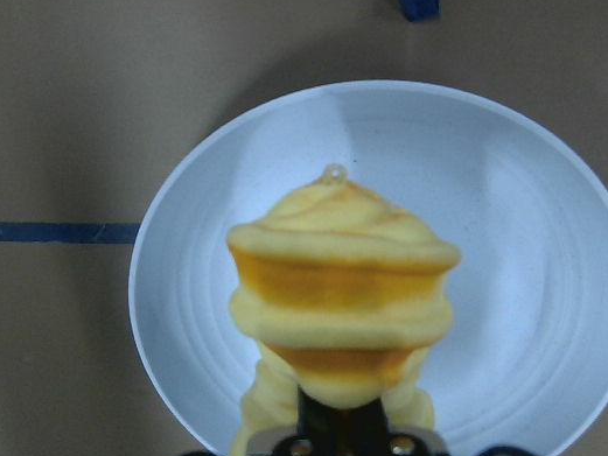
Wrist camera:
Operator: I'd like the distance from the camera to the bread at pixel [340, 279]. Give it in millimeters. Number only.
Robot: 118
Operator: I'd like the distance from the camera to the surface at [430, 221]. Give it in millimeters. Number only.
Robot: 224
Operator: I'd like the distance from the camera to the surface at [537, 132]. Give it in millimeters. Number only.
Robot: 179
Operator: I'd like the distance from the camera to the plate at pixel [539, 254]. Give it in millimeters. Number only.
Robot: 224
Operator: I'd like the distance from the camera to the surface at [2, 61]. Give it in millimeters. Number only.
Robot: 215
